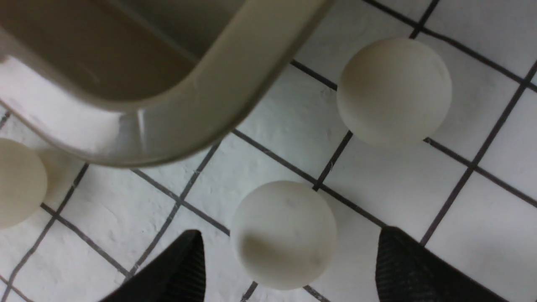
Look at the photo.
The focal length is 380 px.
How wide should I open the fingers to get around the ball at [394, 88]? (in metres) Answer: 0.040 meters or so.
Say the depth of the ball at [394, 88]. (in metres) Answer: Roughly 0.132 meters from the viewpoint.
